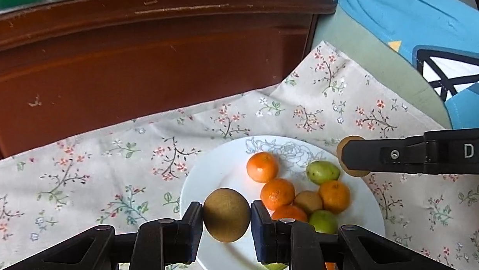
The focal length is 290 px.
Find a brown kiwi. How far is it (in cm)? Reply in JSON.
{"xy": [227, 213], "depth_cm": 14.0}
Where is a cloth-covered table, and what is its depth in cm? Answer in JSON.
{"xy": [33, 188], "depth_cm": 24.7}
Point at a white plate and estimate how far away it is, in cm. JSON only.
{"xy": [197, 181], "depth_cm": 27.6}
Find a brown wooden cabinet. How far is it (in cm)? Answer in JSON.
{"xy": [135, 56], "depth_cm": 28.2}
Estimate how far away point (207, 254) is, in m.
0.217
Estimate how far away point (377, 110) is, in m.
0.338
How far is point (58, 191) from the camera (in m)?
0.252
